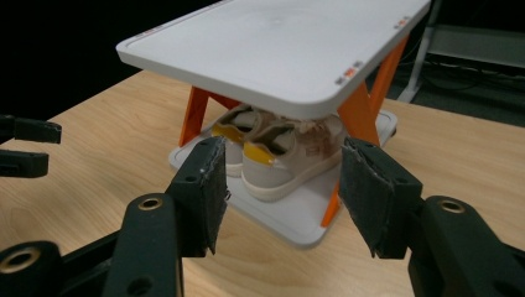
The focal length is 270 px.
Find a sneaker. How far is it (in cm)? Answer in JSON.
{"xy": [294, 151], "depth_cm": 28.2}
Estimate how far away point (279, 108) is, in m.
0.170
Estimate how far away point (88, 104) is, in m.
0.539
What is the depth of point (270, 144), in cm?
28.9
